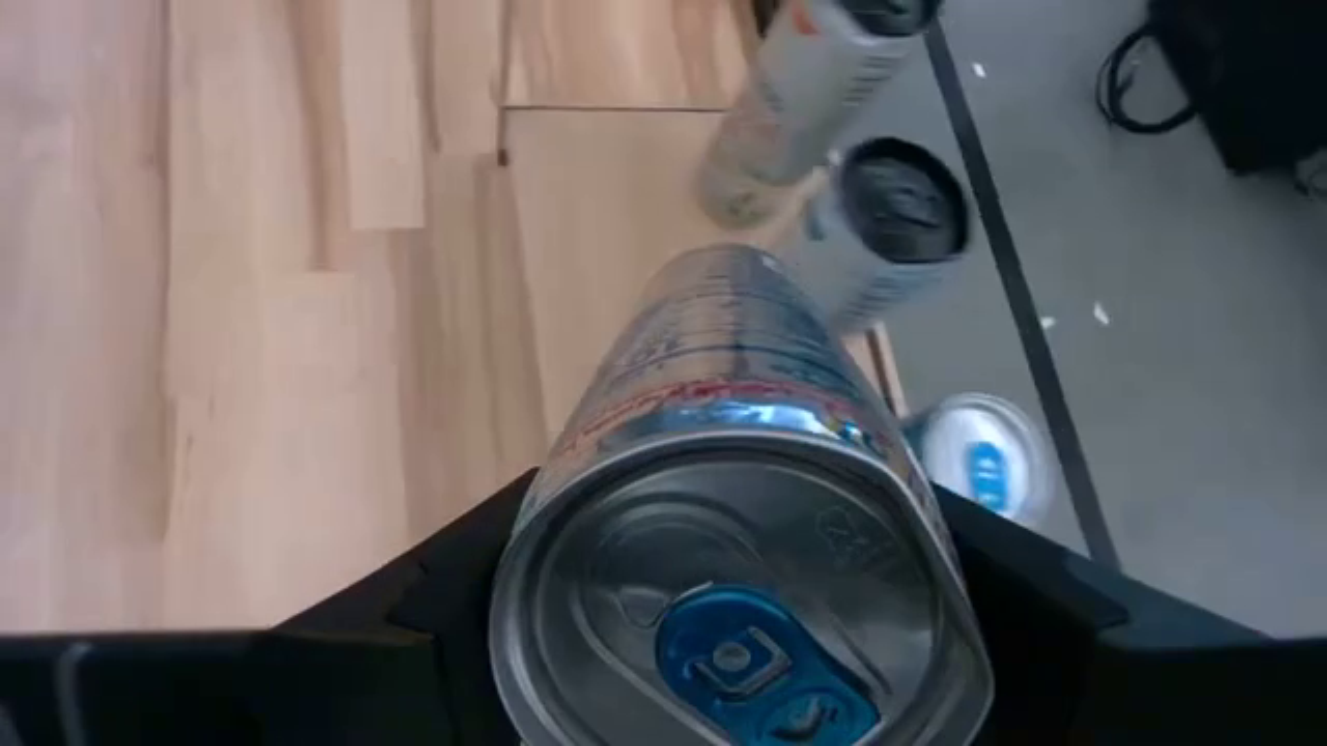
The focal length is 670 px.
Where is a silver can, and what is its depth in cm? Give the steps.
Location: (873, 245)
Edge pixels: (831, 171), (920, 288)
Size in the image = sqrt((920 - 831)**2 + (288 - 171)**2) = 147 px
Actual size ~ 5.3 cm
Distance from the camera = focal length * actual size / size in the image = 670 * 5.3 / 147 = 24.2 cm
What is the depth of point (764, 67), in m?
0.310
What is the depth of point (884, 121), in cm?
165.6
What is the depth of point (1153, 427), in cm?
157.5
